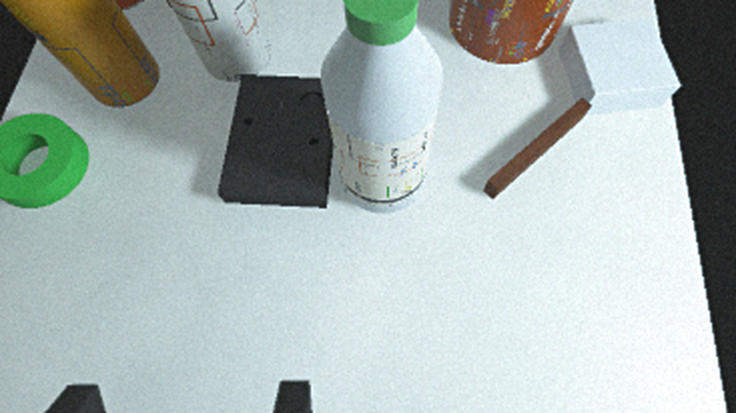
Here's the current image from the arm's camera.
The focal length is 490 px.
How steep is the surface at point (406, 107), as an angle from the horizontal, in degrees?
about 64 deg
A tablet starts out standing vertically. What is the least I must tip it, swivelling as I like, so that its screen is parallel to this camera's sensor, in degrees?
about 69 deg
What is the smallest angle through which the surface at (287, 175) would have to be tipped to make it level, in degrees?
about 0 deg
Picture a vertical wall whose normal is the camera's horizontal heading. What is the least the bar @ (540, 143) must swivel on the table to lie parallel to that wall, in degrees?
about 41 deg
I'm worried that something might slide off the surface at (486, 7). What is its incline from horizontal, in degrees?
about 88 deg
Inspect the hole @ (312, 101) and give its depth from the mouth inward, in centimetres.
about 0.4 cm
